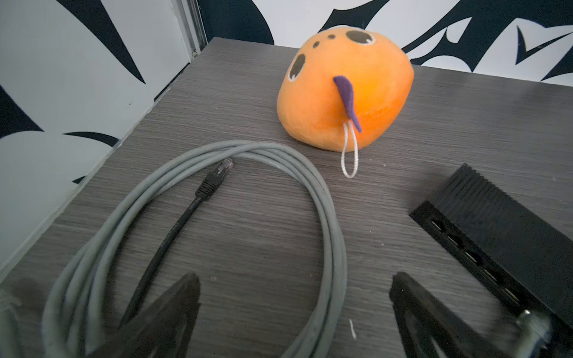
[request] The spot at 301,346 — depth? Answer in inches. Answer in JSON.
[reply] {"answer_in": 4.5}
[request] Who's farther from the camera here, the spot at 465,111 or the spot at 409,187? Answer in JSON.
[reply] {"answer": "spot at 465,111"}
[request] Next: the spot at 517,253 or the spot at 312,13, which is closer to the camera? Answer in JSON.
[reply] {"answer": "spot at 517,253"}
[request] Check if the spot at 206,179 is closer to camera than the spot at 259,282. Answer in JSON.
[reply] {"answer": false}
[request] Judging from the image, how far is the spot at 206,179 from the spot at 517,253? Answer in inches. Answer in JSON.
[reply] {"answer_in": 9.6}
